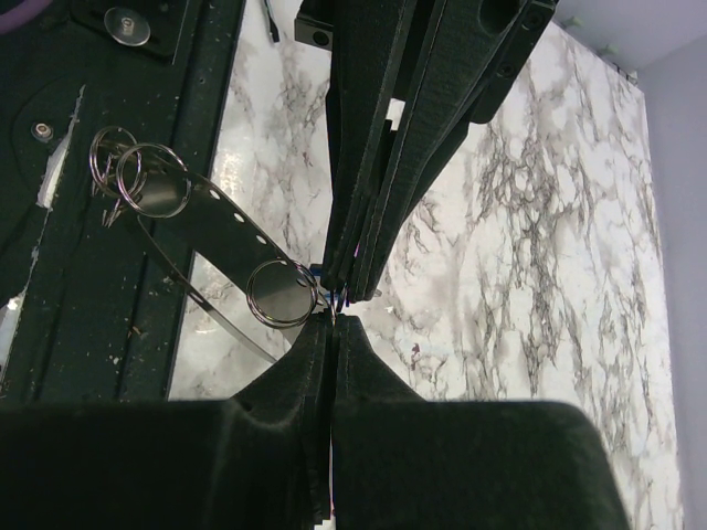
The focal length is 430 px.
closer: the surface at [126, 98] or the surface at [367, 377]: The surface at [367, 377]
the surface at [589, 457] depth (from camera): 3.0 centimetres
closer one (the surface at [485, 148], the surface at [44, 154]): The surface at [44, 154]
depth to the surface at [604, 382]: 55.5 centimetres
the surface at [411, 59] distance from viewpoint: 10.5 centimetres
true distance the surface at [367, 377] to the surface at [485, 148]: 47.7 centimetres
